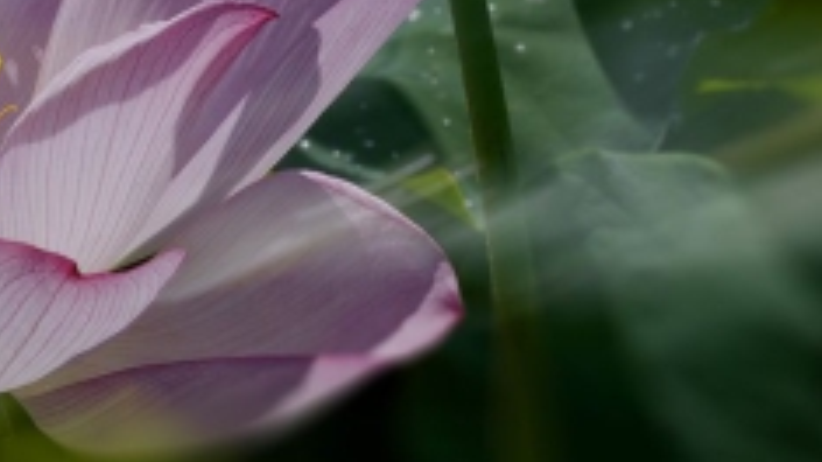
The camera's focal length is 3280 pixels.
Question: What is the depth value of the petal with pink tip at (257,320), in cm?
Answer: 58.9 cm from the camera.

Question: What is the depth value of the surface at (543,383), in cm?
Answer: 58.3 cm from the camera.

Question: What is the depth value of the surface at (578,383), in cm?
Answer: 58.7 cm from the camera.

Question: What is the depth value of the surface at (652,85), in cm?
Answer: 66.6 cm from the camera.

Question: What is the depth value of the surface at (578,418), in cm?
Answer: 58.1 cm from the camera.

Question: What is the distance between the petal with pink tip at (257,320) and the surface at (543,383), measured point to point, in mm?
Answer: About 52 mm.

